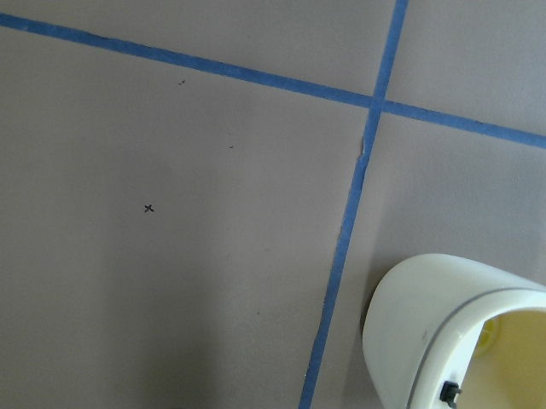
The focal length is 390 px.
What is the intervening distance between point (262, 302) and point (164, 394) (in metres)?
0.118

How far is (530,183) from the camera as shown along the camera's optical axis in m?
0.338

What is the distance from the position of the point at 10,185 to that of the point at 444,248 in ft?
1.203

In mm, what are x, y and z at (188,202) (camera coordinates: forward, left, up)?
(328, 71, 1)

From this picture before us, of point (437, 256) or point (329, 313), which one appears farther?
point (329, 313)

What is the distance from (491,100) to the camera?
330mm

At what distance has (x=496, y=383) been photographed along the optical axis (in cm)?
32.9

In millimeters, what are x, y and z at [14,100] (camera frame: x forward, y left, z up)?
(314, 208, 82)

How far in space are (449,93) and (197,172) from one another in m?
0.219

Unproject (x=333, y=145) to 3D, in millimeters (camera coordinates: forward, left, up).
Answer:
(328, -49, 48)

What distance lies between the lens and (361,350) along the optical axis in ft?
1.137

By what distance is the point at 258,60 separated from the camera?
12.56 inches

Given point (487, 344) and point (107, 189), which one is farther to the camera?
point (487, 344)

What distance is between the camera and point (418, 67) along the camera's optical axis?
32.5 centimetres

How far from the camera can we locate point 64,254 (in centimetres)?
32.8

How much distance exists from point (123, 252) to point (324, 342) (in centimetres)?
18.9

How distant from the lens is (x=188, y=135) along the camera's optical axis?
0.322 meters

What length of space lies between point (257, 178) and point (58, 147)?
0.534 feet

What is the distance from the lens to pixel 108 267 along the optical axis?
0.331 m

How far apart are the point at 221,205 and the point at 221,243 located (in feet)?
0.105

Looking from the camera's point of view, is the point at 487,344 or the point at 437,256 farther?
the point at 487,344
